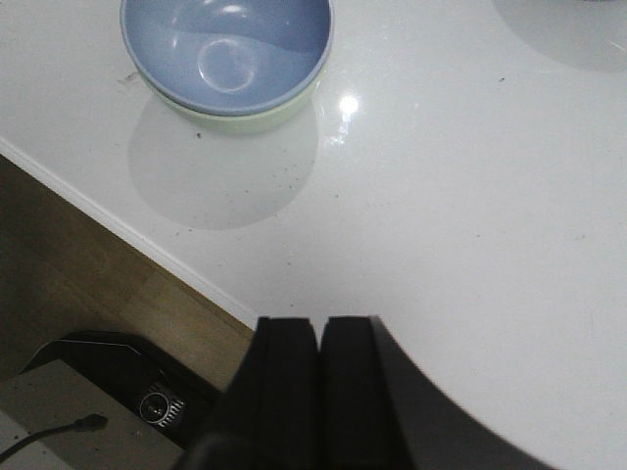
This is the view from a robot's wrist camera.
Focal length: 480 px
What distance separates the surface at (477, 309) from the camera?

330 mm

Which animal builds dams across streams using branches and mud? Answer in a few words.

the beaver

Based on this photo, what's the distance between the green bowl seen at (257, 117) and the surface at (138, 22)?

103 mm

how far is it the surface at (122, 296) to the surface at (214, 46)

875 mm

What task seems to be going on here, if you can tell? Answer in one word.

unclear

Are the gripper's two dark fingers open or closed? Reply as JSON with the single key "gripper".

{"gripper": "closed"}

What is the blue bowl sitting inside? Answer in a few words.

a pale green bowl

